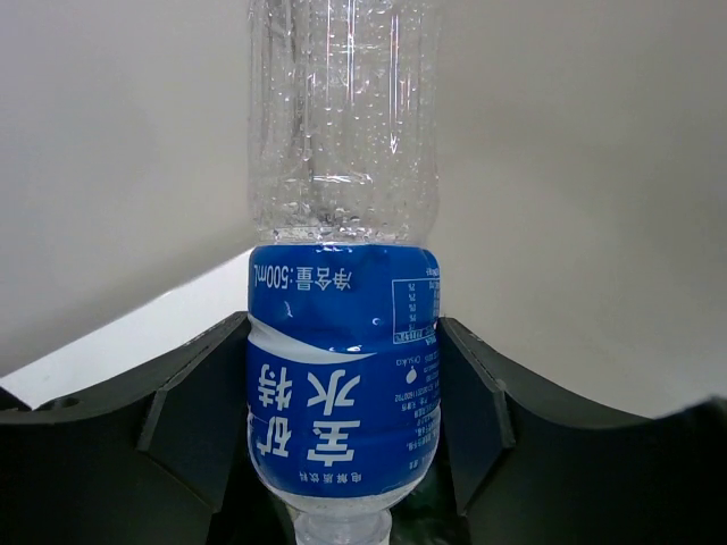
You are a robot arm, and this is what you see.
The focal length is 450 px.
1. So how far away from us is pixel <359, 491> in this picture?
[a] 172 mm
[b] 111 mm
b
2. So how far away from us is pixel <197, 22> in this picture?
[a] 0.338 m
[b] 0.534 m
b
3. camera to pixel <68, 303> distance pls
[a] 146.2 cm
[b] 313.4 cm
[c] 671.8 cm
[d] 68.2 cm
d
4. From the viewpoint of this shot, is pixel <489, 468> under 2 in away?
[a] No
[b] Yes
a
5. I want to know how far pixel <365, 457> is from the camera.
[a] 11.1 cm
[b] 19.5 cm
a
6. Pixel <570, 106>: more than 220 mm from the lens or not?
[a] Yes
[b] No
a
